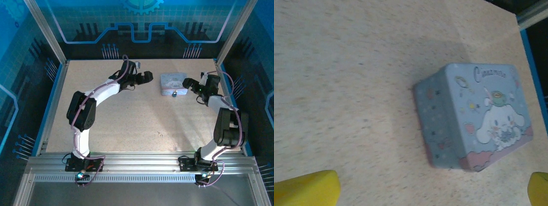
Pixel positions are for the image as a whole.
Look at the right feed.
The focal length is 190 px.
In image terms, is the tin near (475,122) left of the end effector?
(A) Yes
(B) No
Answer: (B) No
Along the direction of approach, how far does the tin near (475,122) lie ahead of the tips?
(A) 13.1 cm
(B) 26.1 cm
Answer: (A) 13.1 cm
